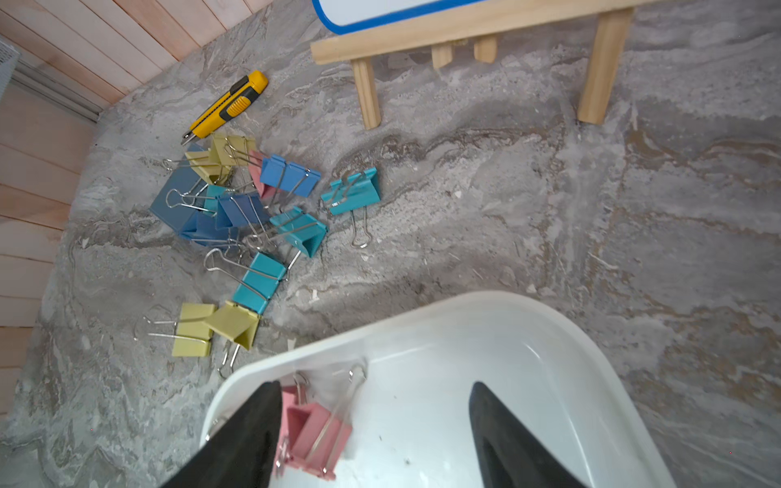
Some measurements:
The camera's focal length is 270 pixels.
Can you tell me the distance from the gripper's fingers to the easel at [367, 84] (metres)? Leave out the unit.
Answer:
0.236
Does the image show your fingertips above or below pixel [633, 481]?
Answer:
above
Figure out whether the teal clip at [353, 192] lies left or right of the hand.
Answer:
left
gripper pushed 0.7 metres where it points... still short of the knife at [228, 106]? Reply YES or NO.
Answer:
NO
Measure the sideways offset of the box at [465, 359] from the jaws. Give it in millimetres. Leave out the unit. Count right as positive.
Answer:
63
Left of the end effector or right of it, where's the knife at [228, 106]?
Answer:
left
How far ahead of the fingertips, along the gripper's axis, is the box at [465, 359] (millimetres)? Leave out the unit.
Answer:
77
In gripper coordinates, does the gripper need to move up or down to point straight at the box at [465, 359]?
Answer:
down
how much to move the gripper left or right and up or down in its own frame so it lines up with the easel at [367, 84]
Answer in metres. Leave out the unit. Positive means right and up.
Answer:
(-0.009, 0.095)
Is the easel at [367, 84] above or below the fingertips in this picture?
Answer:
above
